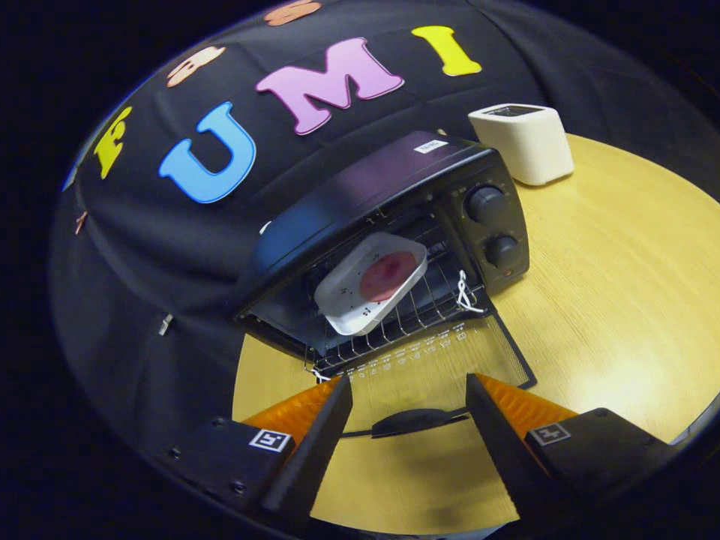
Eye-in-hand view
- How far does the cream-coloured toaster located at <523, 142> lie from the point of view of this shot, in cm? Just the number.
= 28.7
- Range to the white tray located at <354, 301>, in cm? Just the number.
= 30.6
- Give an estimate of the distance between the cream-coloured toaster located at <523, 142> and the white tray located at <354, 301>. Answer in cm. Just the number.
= 39.4
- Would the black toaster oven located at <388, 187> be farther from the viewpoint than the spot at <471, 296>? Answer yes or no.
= no
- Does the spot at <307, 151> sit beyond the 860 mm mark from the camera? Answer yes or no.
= no
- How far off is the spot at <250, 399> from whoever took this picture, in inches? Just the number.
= 18.9
